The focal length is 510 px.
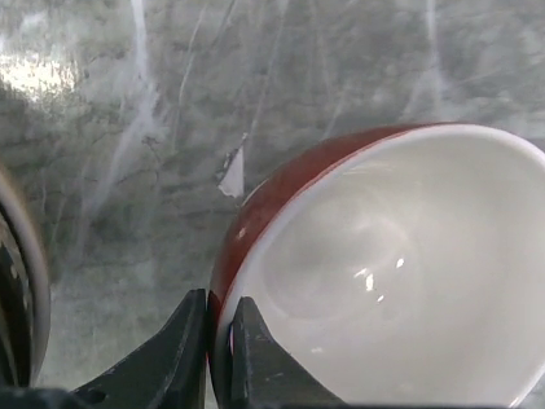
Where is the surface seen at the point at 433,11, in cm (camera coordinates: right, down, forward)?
(6.0, -7.3, 20.0)

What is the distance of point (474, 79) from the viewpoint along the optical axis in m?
0.21

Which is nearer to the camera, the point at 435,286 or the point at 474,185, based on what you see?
the point at 474,185

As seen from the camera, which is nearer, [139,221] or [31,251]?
[31,251]

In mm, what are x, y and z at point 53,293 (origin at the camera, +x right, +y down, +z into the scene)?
(-81, 33, 182)

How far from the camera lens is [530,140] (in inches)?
8.86

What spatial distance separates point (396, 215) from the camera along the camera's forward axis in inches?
7.44

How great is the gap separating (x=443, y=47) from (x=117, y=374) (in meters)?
0.18

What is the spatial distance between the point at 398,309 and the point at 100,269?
0.11 metres

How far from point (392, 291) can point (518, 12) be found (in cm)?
12.1

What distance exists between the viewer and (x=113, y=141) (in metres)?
0.18

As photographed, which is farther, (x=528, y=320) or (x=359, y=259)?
(x=359, y=259)

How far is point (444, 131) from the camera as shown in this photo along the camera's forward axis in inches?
5.04

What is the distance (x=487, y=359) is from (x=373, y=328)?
1.61 inches

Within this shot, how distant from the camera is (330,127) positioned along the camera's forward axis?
19.8 centimetres

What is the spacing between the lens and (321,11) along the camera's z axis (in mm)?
188

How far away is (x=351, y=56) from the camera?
195 mm

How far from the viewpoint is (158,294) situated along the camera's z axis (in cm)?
19.3

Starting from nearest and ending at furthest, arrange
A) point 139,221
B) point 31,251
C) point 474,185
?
point 31,251, point 474,185, point 139,221

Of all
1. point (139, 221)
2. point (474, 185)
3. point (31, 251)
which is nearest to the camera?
point (31, 251)

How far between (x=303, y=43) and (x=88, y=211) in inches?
3.88

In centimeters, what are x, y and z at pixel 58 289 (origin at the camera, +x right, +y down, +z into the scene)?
(-8.0, 3.1, 18.3)

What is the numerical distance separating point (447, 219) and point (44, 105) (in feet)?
0.47
